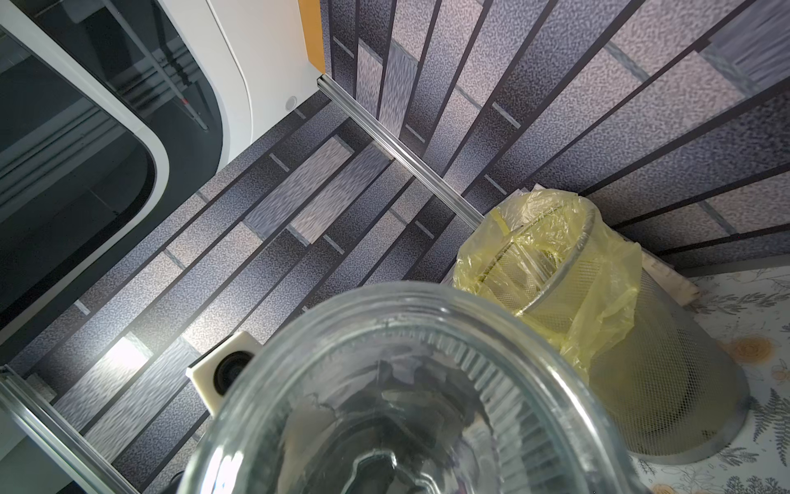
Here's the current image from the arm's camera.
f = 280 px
left/right shift for the yellow bag at (641, 363) (mm; count right as positive) = 272
the yellow bag at (641, 363) approach depth from the fingertips (mm) = 164
